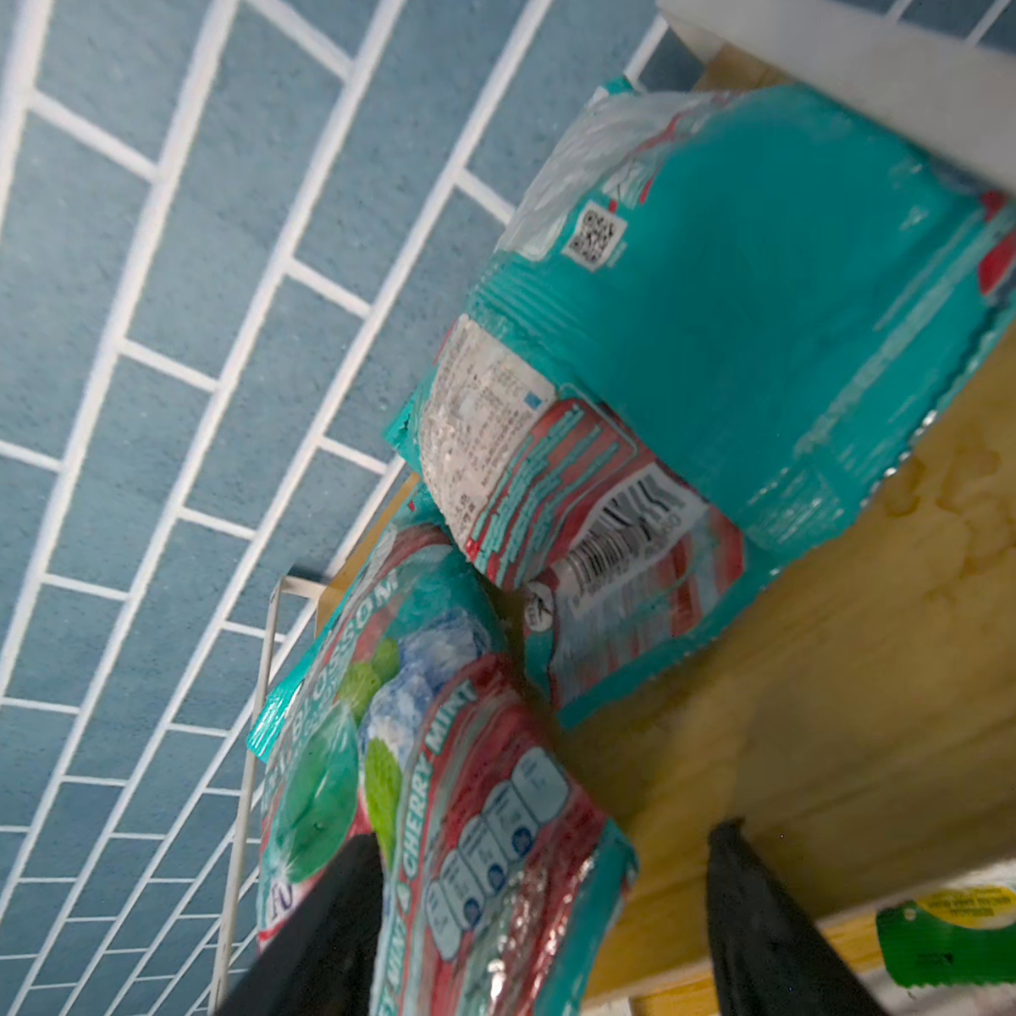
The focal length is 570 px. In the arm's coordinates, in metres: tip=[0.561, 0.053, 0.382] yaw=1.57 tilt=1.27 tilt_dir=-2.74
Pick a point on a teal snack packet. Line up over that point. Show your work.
Teal snack packet: at (471, 792)
Where the gripper would land: (548, 859)
Gap right in the picture ≈ -0.015 m
Gap up in the picture ≈ 0.011 m
Picture right, in the arm's axes = (cos(yaw), sin(yaw)) = (cos(1.57), sin(1.57)) = (0.001, 1.000)
Picture up, in the arm's axes = (-sin(yaw), cos(yaw)) = (-1.000, 0.001)
Move = gap right * picture right + gap up * picture up = -0.015 * (0.001, 1.000) + 0.011 * (-1.000, 0.001) = (-0.011, -0.015) m
Goal = tip + move = (0.561, 0.053) + (-0.011, -0.015) = (0.550, 0.038) m
Distance to move = sqrt((-0.011)^2 + (-0.015)^2) = 0.019 m
Lined up to begin with (within 0.02 m)? 0.019 < 0.02, so yes
